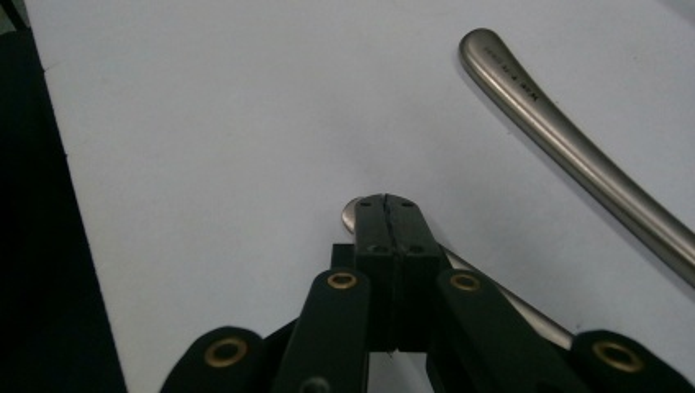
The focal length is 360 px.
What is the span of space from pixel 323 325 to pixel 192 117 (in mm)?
112

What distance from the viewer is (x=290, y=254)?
0.114 metres

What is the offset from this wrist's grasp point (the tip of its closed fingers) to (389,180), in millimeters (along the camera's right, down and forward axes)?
(6, -14, 9)

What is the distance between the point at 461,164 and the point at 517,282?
0.041 meters

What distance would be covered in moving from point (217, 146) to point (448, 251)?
90 millimetres

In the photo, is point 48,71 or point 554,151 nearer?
point 554,151

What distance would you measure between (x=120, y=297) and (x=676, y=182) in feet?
0.595

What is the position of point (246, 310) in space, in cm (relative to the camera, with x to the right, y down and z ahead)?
(-3.1, 3.4, 10.9)

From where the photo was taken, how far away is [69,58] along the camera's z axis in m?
0.157

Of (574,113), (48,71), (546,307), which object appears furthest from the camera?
(48,71)

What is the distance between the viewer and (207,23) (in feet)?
0.520

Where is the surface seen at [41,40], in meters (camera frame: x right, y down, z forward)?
(-0.141, -0.073, 0.163)

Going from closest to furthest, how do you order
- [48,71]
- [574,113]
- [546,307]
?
[546,307]
[574,113]
[48,71]

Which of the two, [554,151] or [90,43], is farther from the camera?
[90,43]

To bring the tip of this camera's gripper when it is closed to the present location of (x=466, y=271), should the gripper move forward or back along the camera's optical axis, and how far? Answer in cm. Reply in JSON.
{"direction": "back", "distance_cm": 3.8}

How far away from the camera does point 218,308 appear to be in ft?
0.361

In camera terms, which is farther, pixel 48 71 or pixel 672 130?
pixel 48 71

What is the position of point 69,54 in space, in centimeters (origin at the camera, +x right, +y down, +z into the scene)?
(-12.4, -6.4, 15.8)

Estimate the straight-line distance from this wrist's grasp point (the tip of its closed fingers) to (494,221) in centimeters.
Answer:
3.8

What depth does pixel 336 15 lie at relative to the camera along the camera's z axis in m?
0.153

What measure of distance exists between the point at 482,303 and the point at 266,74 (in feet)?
0.395

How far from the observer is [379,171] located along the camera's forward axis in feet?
0.404

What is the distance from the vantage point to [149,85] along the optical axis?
0.483 ft

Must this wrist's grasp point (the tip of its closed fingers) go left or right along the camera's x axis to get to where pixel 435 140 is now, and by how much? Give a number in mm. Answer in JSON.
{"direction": "right", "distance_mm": 22}

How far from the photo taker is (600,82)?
12.9 cm

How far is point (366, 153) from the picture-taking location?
126 mm

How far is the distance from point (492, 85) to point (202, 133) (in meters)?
0.109
